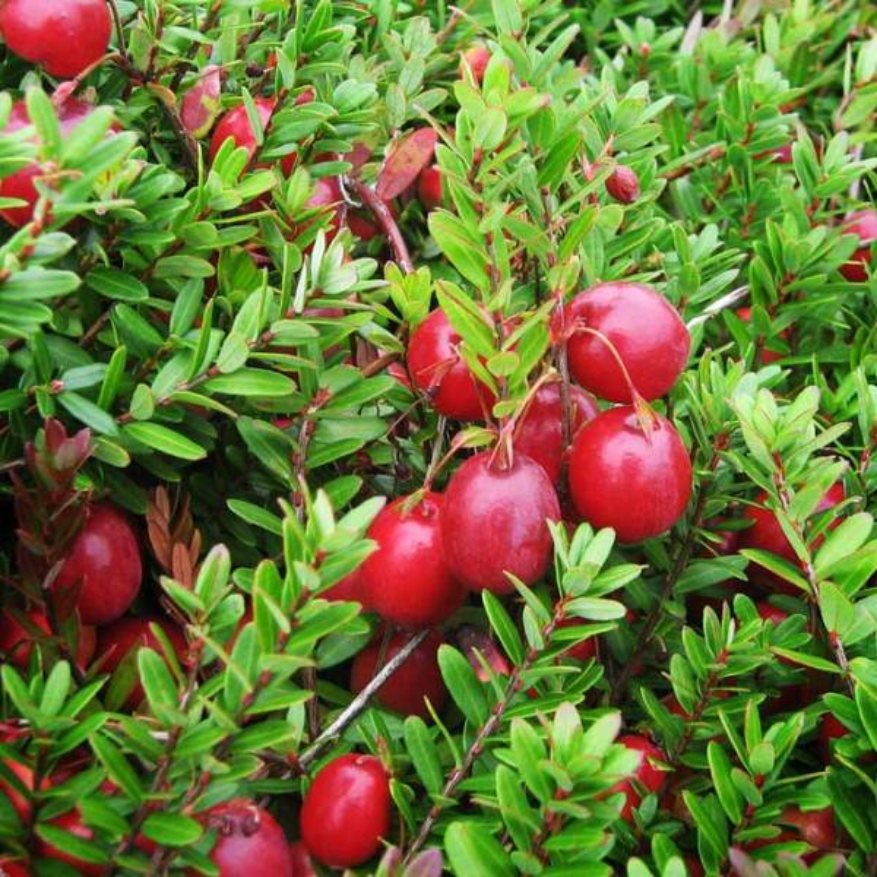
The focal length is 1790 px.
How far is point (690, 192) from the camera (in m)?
0.331
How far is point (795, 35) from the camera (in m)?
0.368
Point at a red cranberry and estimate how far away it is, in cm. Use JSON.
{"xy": [499, 522], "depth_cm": 22.2}
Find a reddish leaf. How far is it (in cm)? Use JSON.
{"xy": [405, 162], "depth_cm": 28.1}
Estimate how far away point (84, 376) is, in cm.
23.3
